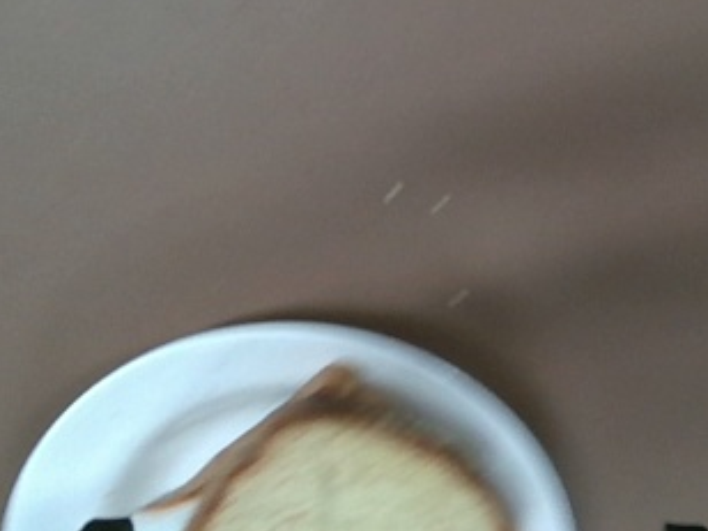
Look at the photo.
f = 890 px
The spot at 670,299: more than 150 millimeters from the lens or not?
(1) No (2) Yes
(2) Yes
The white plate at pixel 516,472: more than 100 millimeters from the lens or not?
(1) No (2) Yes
(2) Yes
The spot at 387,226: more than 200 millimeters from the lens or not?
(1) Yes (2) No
(1) Yes
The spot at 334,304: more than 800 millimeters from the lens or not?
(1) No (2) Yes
(1) No
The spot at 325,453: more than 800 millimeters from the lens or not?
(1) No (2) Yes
(1) No
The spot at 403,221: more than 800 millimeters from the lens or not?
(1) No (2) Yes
(1) No
